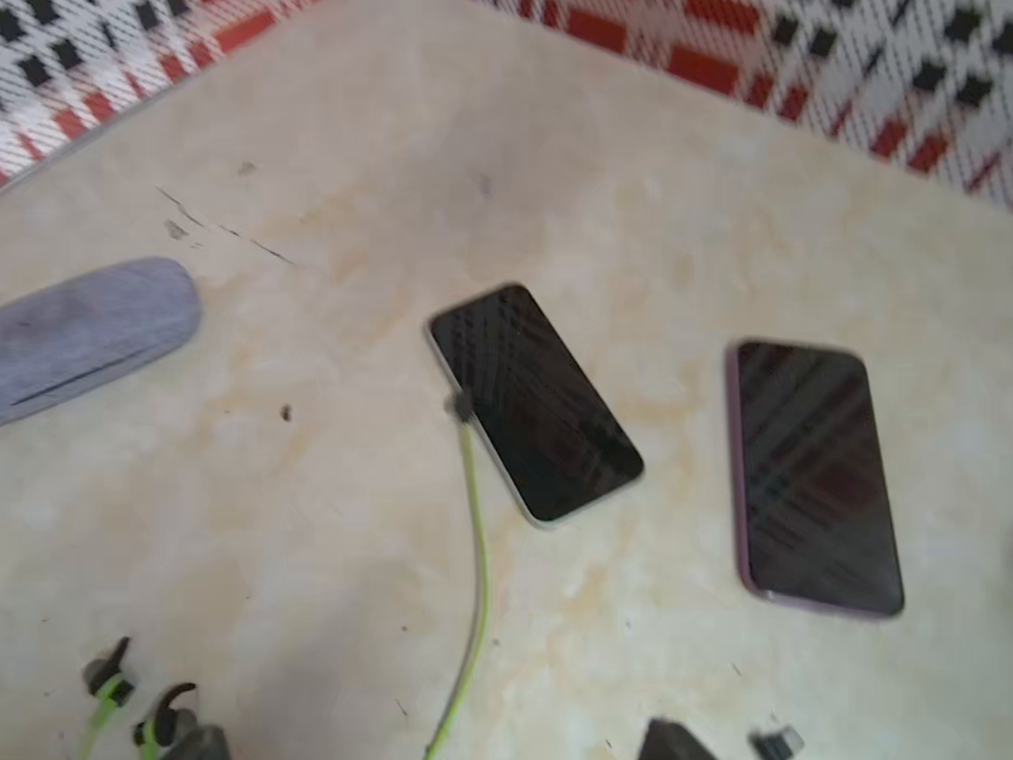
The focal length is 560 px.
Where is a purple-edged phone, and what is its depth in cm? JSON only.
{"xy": [818, 545], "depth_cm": 27.4}
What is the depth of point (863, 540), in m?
0.274
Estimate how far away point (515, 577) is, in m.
0.283
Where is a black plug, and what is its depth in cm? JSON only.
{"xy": [779, 746], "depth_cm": 23.9}
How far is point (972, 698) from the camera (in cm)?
24.5
